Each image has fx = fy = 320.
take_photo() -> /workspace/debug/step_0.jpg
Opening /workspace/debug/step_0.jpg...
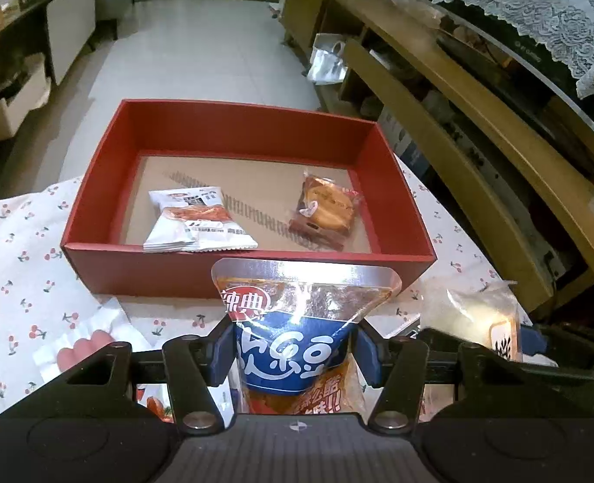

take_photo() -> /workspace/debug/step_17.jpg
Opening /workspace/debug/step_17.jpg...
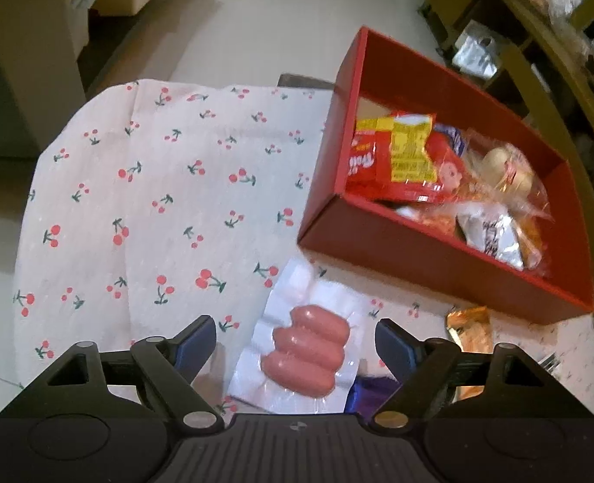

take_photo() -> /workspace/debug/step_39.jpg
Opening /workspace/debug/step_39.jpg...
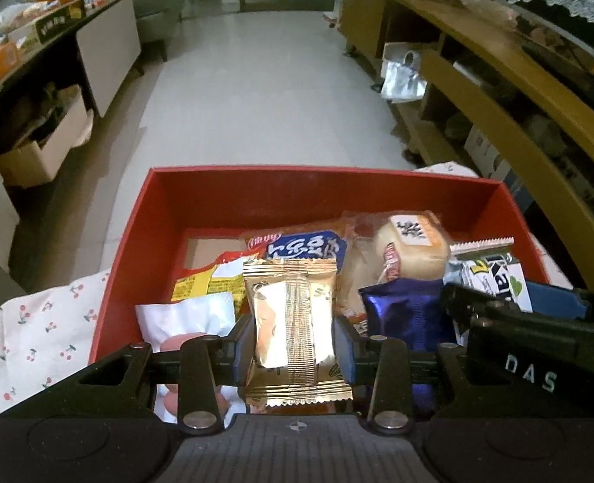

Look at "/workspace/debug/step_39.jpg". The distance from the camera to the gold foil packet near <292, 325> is 15.3 cm.
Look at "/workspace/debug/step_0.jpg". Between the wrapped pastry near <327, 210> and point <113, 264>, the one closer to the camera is point <113, 264>.
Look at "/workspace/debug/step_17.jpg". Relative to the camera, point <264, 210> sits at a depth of 21.9 cm.
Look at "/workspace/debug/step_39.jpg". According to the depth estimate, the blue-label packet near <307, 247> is 22.2 cm from the camera.
